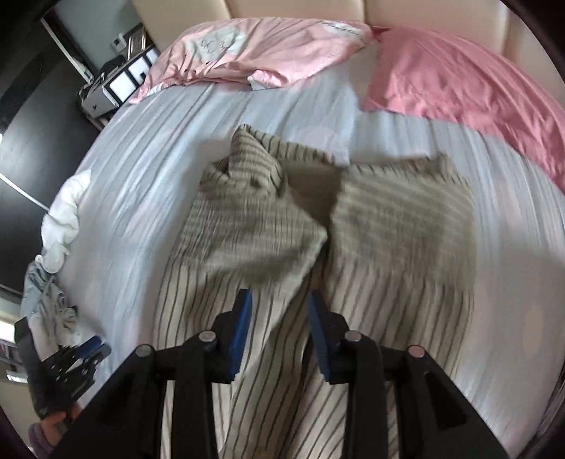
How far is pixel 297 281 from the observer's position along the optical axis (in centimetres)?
18.5

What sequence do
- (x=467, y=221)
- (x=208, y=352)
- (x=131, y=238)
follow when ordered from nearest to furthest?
(x=208, y=352) < (x=467, y=221) < (x=131, y=238)

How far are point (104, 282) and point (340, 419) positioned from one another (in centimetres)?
38.7

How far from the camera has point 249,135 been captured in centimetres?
23.5

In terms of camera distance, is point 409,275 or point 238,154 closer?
point 409,275

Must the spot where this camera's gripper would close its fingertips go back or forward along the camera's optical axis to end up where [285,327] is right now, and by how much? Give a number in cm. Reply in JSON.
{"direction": "forward", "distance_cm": 5.8}

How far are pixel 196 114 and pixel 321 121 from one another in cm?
25.8

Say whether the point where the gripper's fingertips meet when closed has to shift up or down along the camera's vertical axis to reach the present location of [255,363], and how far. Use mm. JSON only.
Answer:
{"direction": "down", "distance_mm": 75}

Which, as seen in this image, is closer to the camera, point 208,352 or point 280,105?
point 208,352

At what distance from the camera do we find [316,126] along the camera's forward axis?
0.921 ft

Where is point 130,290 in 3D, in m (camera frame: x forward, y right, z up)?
(0.260, -0.214, -0.071)

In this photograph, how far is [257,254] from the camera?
205 millimetres

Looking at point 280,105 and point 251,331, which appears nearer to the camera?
point 251,331

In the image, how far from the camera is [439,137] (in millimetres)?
230

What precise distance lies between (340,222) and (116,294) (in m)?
0.330

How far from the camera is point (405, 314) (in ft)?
0.515

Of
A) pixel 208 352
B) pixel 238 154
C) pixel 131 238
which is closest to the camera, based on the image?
pixel 208 352

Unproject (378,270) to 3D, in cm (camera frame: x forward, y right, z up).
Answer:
(17.5, 8.5, -2.5)

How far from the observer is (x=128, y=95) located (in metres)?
0.673

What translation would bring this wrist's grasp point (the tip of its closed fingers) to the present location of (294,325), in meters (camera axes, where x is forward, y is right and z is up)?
(0.057, 0.012, -0.038)

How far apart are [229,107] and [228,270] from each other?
31.3 centimetres

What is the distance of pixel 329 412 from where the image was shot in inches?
5.62

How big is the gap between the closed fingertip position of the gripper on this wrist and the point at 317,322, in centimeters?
4.0

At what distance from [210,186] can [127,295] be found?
0.201 metres

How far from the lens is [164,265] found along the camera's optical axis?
10.17 inches

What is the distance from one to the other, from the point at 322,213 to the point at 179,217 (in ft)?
0.624

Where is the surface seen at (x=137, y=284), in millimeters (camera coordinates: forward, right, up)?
(260, -199, -61)
